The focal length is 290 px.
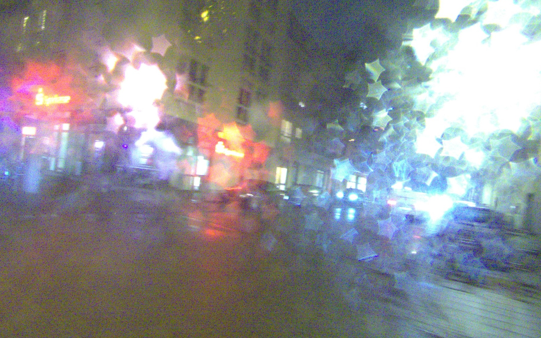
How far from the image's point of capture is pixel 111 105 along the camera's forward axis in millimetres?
11767

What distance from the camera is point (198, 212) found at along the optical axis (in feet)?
34.8

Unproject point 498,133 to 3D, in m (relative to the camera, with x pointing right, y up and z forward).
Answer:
(32.80, 4.96, 41.78)

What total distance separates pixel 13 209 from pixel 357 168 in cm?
3893

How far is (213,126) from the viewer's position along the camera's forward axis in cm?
1358

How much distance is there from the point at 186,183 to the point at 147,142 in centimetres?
317

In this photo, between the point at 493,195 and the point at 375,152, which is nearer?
the point at 493,195

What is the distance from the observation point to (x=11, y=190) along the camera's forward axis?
916 centimetres

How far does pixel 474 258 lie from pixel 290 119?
18993mm

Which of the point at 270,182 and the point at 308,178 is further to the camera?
the point at 308,178

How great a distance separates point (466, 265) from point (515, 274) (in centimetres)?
113

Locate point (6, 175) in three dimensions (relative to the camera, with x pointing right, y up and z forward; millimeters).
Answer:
(-9450, -232, 10267)

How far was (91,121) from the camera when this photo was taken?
15.7 meters

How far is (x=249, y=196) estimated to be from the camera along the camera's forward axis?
13.4m

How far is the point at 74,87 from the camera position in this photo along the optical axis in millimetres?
13557

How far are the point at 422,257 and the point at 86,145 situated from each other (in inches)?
676

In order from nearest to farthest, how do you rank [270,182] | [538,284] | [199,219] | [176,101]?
1. [538,284]
2. [199,219]
3. [176,101]
4. [270,182]

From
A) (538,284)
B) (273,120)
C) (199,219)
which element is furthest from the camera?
(273,120)

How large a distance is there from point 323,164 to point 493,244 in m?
25.2

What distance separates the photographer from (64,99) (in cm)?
1368

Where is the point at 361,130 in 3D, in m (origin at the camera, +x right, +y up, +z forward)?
(6.71, 2.70, 21.38)

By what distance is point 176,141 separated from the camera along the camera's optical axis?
48.6 feet

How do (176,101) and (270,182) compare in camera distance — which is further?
(270,182)
